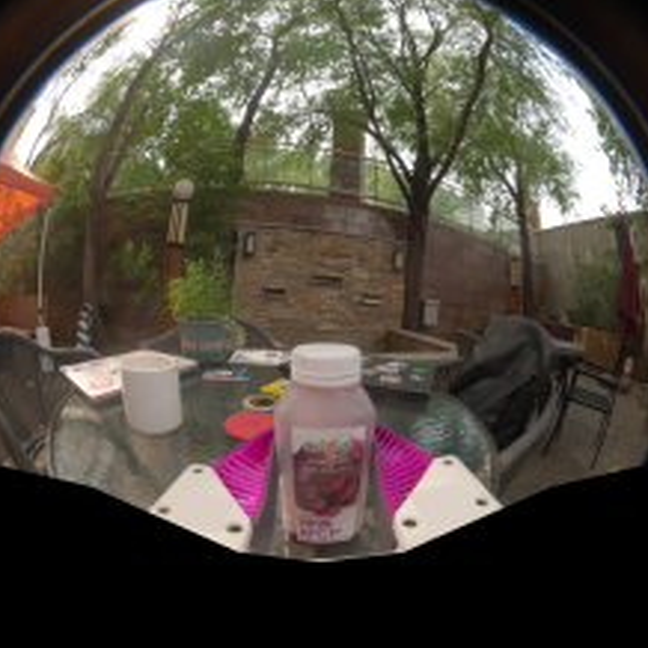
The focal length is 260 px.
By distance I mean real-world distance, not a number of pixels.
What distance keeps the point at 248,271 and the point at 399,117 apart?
3509 mm

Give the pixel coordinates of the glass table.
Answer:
(167, 441)

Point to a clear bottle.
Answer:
(325, 447)

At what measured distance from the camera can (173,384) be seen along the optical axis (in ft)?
0.982

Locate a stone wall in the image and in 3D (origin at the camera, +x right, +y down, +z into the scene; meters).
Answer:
[331,269], at (0.099, -0.737, 3.431)

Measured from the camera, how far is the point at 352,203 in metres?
3.484

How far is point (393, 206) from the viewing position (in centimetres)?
368.8

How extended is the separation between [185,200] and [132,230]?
92.5 centimetres

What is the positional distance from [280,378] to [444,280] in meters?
4.262

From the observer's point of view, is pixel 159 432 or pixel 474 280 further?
pixel 474 280

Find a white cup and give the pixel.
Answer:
(156, 390)

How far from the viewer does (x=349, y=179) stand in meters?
3.438

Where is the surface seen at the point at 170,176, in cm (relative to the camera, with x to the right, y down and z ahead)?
(-185.0, -178.7, 234.2)

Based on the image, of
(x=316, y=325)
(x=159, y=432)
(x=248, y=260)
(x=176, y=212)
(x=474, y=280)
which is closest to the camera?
(x=159, y=432)

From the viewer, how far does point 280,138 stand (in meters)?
3.019

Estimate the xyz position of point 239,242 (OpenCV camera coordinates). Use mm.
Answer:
(-1055, -1021, 3011)

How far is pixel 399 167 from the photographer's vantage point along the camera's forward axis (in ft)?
11.153

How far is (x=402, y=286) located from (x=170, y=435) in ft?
12.706

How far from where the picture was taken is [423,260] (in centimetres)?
389.7

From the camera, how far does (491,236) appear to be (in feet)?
14.347

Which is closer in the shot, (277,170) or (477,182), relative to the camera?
(277,170)
